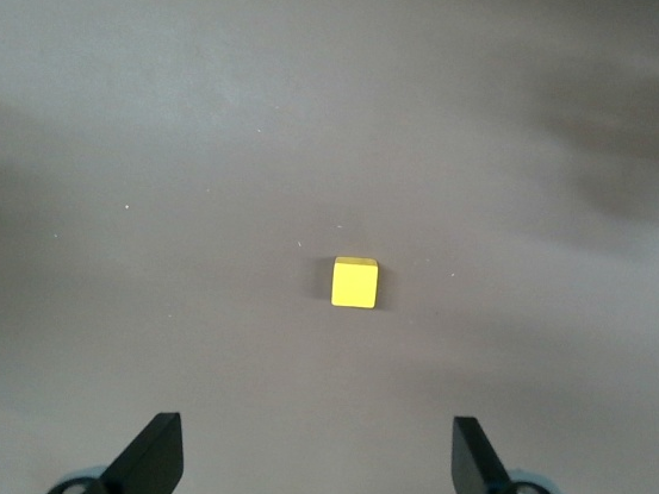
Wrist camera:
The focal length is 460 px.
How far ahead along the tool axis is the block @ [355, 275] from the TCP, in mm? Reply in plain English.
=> Still 361 millimeters.
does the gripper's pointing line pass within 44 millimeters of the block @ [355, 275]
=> yes
